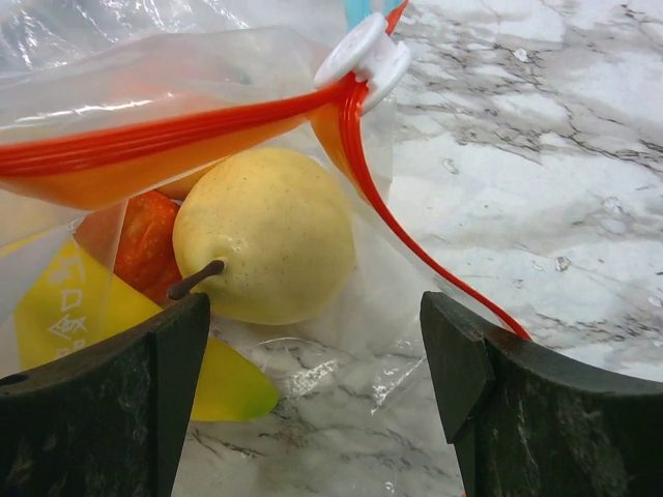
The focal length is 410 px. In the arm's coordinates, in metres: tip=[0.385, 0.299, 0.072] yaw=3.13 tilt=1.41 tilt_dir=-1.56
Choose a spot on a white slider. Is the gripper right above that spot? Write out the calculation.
White slider: pixel (367, 52)
Where the gripper would land: (316, 304)
Offset right in the picture ≈ 0.026 m
Offset up in the picture ≈ 0.036 m
Picture right, in the arm's axes = (cos(yaw), sin(yaw)) = (cos(3.13), sin(3.13)) = (-1.000, 0.012)
Picture up, in the arm's axes = (-sin(yaw), cos(yaw)) = (-0.012, -1.000)
Move = offset right * picture right + offset up * picture up = 0.026 * (-1.000, 0.012) + 0.036 * (-0.012, -1.000) = (-0.026, -0.036) m
Goal = tip + move = (0.385, 0.299) + (-0.026, -0.036) = (0.359, 0.263) m
Distance to move = sqrt((-0.026)^2 + (-0.036)^2) = 0.044 m
Lined up (within 0.02 m)? 0.044 >= 0.02, so no
